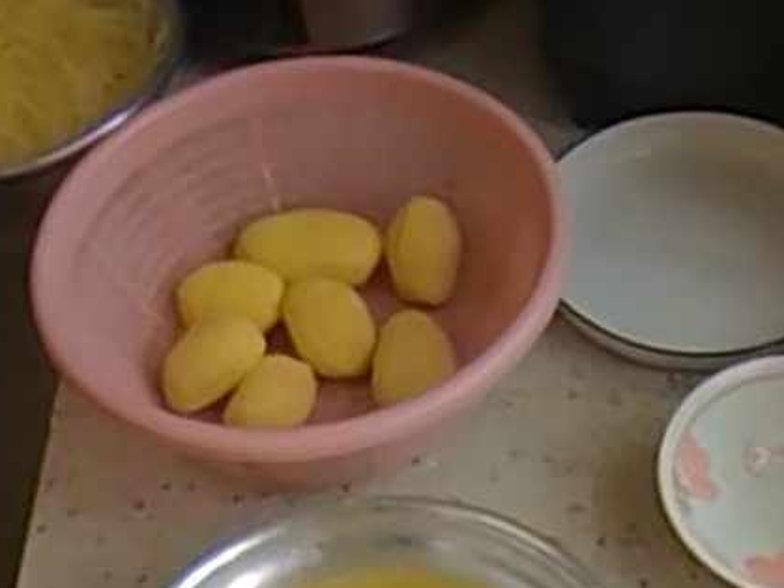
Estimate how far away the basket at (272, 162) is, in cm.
76.9
